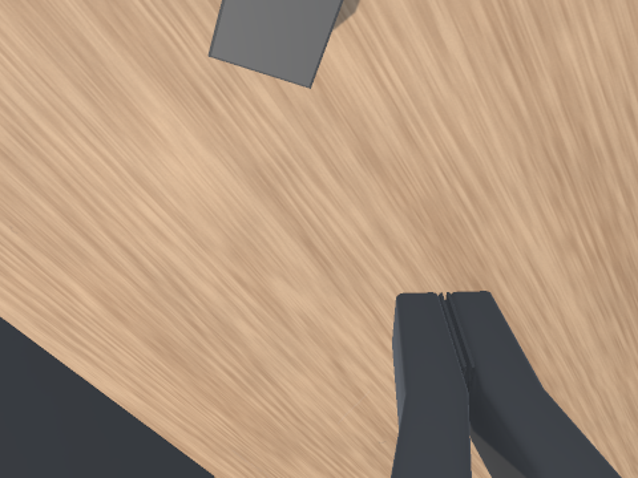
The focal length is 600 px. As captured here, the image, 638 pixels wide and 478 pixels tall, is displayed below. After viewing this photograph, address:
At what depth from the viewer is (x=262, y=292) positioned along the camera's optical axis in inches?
10.14

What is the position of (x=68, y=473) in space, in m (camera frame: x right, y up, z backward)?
(-0.279, -0.262, -0.661)

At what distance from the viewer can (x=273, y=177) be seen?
0.222 m

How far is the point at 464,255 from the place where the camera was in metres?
0.250

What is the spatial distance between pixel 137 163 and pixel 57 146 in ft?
0.092

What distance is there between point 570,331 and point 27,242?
24.1cm

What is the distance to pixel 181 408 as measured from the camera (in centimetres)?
30.3

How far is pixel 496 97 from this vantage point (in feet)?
0.680

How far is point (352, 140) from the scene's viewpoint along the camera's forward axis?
0.215 meters

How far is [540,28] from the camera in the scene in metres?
0.193

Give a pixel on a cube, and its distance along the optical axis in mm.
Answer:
(275, 36), 160 mm

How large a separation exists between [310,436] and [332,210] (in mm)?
148

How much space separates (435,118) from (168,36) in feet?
0.309

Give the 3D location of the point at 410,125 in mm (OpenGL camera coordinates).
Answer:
(32, 40, -212)

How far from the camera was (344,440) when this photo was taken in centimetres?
32.6
